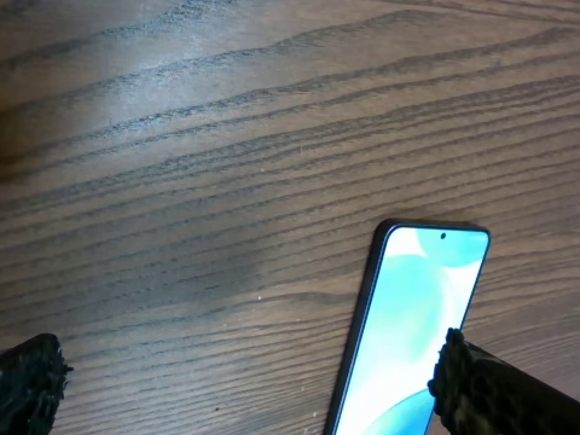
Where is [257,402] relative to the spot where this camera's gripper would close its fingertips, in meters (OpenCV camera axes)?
(-0.007, 0.060, 0.102)

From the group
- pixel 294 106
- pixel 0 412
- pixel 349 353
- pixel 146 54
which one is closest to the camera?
pixel 0 412

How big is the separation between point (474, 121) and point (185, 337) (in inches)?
6.90

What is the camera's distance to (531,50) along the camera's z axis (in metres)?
0.210

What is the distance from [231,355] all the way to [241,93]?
4.56 inches

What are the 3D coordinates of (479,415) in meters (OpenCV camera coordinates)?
(0.040, 0.042, 0.086)

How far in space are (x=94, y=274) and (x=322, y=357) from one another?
4.83 inches

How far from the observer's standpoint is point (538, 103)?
22.4cm

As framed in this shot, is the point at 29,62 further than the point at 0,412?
Yes

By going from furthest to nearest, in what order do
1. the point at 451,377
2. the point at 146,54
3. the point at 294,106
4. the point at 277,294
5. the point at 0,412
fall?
the point at 277,294, the point at 294,106, the point at 146,54, the point at 451,377, the point at 0,412

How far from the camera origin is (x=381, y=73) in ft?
0.565

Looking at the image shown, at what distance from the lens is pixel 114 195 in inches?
5.33

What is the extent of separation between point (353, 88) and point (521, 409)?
131 mm

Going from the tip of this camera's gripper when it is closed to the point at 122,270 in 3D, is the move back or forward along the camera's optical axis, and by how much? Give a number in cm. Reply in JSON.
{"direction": "forward", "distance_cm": 5.0}

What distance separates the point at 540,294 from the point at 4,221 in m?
0.319

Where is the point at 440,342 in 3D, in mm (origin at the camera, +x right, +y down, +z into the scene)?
(86, 72, 234)

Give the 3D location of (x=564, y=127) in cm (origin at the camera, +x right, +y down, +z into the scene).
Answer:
(16.0, -5.2, 24.2)

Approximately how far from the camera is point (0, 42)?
0.108 m

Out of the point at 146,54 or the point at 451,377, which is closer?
the point at 451,377

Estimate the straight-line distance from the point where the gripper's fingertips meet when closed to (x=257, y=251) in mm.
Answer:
78

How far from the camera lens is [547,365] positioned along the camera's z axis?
324mm

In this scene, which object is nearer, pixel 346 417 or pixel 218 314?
pixel 218 314

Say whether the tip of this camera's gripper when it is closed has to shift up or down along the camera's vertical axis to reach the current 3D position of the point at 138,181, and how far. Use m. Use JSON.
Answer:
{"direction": "up", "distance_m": 0.047}

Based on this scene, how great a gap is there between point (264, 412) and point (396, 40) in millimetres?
187

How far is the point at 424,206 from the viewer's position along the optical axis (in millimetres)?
208

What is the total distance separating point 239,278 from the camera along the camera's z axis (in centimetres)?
17.0

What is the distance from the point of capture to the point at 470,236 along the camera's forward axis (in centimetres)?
21.8
